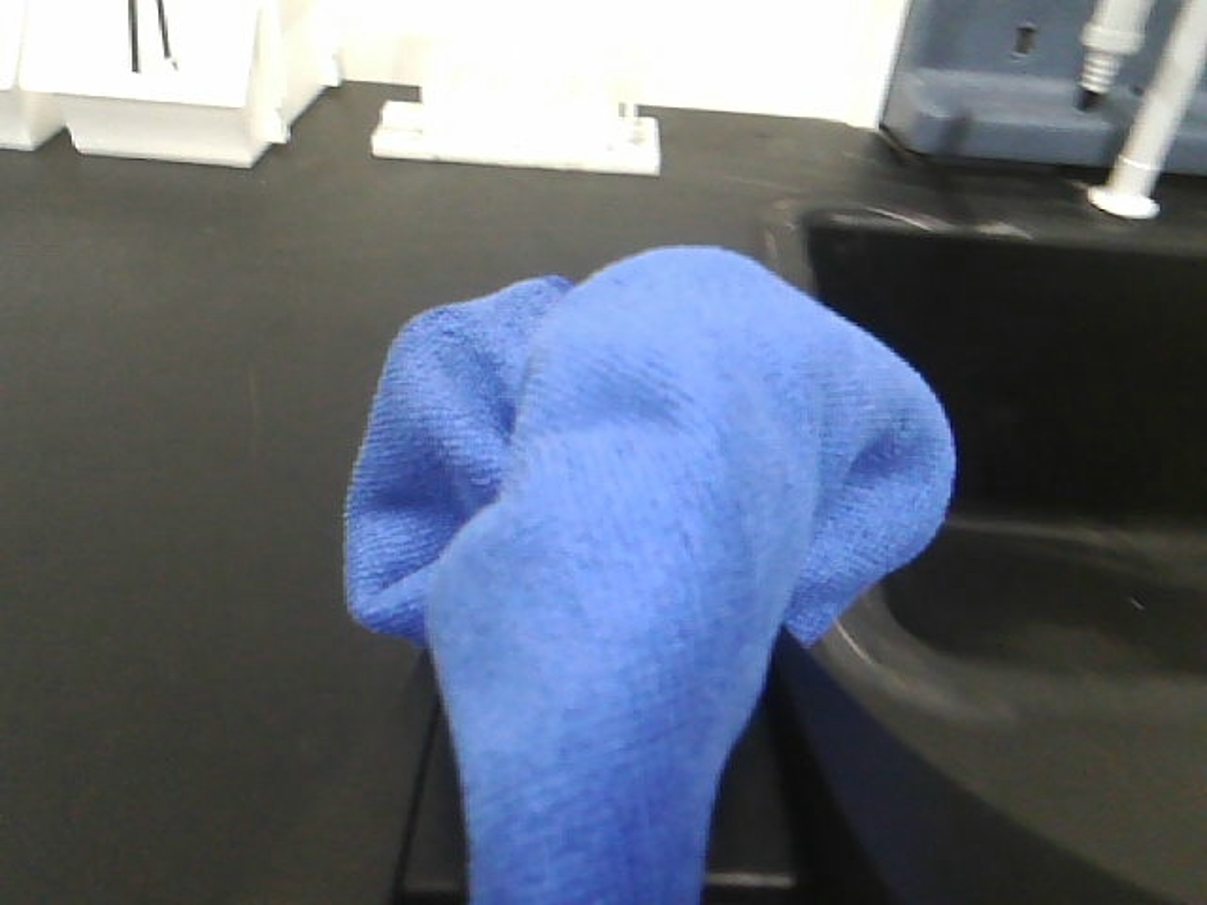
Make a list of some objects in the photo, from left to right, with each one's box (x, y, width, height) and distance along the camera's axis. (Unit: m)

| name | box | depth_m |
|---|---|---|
| white plastic holder | [23, 0, 316, 168] | 0.623 |
| white plastic holder | [372, 26, 288, 149] | 0.703 |
| black sink | [768, 198, 439, 707] | 0.336 |

